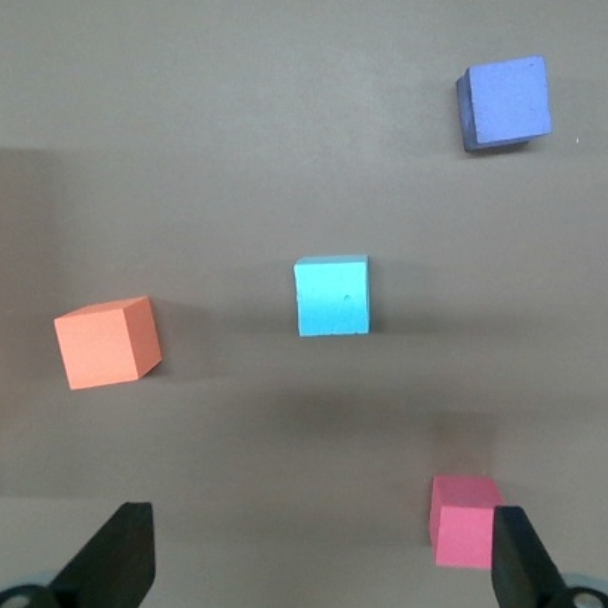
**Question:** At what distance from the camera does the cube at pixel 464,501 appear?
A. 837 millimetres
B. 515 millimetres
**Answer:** B. 515 millimetres

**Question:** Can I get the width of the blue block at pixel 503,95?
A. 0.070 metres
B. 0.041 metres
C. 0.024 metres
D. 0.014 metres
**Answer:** A. 0.070 metres

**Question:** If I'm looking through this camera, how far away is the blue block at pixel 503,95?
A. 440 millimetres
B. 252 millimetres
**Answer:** A. 440 millimetres

